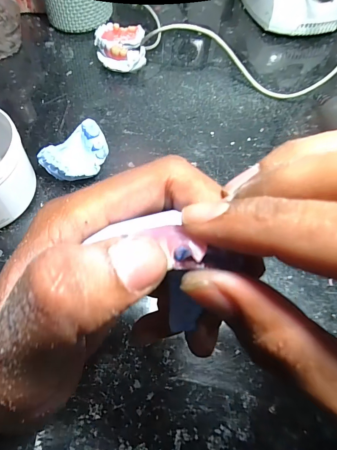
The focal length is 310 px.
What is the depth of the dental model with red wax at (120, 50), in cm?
35.3
